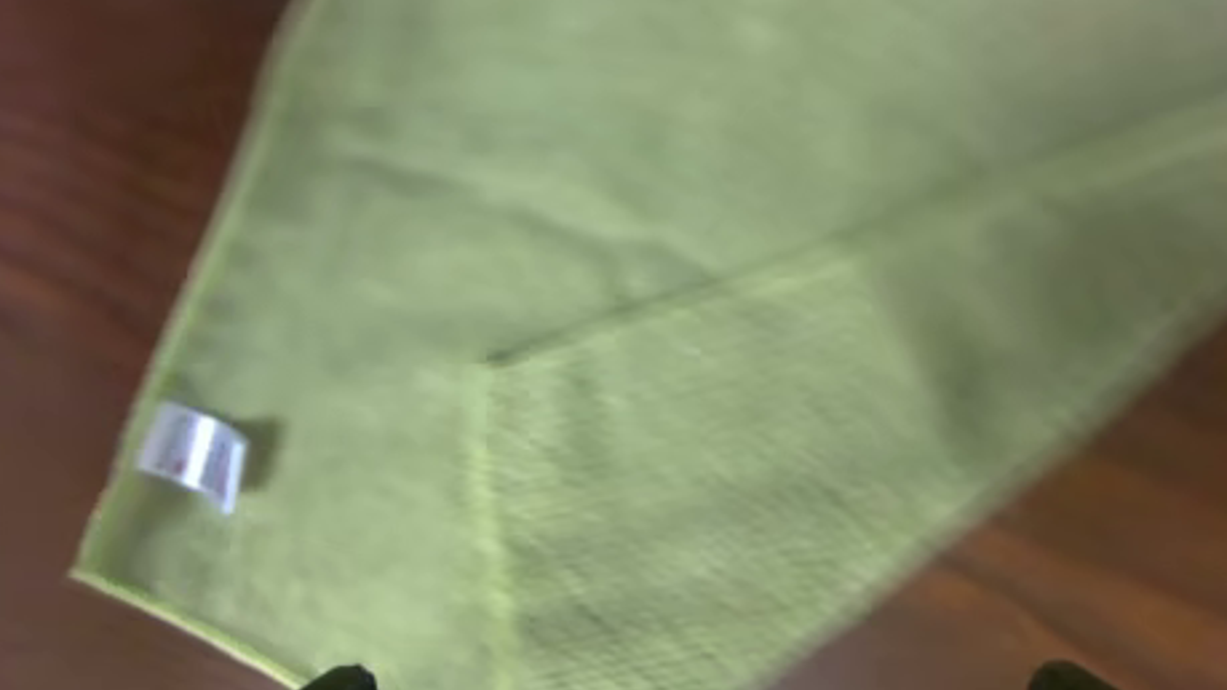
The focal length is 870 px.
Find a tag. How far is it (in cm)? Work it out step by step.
Pixel: (193, 455)
Opposite edges: (181, 485), (215, 418)
Span in pixels = √((215 - 181)² + (485 - 418)²) = 75 px
Physical span ≈ 2.3 cm
Depth = focal length × physical span / span in pixels = 870 × 2.3 / 75 = 26.7 cm
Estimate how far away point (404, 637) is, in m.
0.24
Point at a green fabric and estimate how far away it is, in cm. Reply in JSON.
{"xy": [733, 225], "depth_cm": 23.0}
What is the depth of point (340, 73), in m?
0.26
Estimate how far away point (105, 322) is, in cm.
27.1
